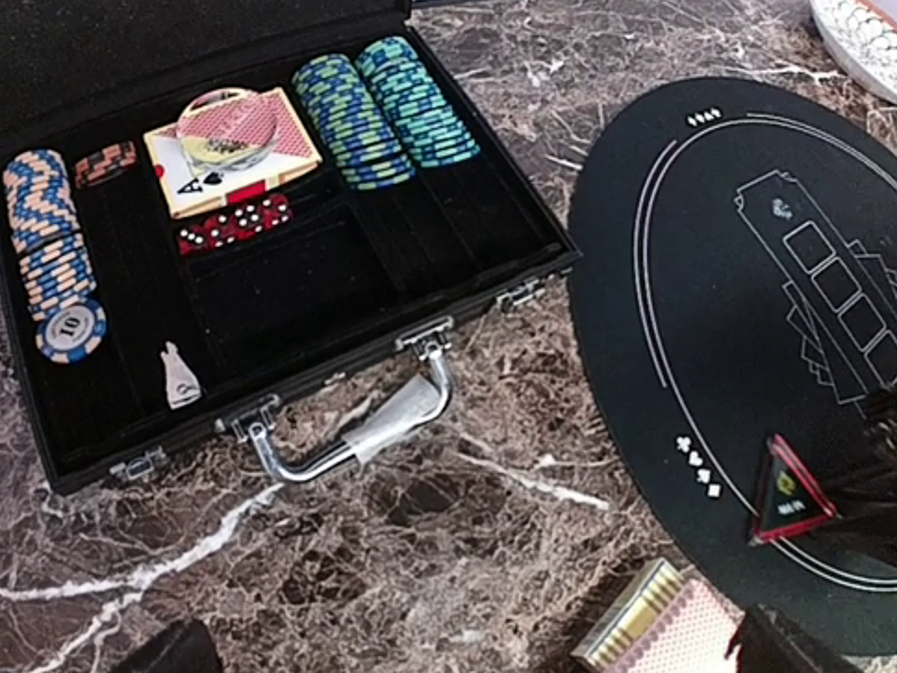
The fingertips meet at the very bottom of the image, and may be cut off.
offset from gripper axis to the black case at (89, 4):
left: 21.0 centimetres and up: 13.4 centimetres
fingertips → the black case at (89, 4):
36.3 centimetres
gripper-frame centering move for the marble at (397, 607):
left: 3.4 centimetres and down: 15.0 centimetres
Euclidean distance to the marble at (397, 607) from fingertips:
20.7 centimetres
